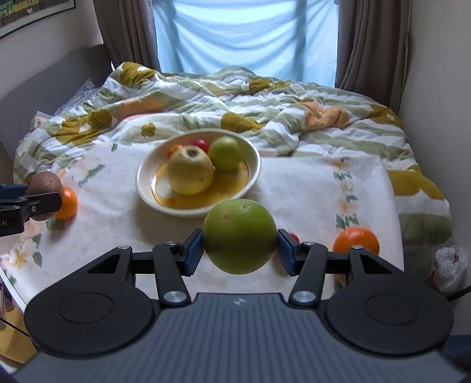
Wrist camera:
- From the cream bowl at column 147, row 188, in which camera directions and by how much does the yellow apple at column 190, row 171 lie? Left/right, up/down, forward/back please.
- 75 mm right; 25 mm up; 29 mm back
- The green apple at column 240, row 236 is staying where it is; to get the yellow apple at column 190, row 171 there, must it go farther from the camera or closer to it?
- closer
- Compared to the cream bowl at column 147, row 188, is the green apple at column 240, row 236 more to the left or to the right in this photo?
- right
- Picture-wise, does getting the green apple at column 240, row 236 to the yellow apple at column 190, row 171 require moving it down or up?
- up
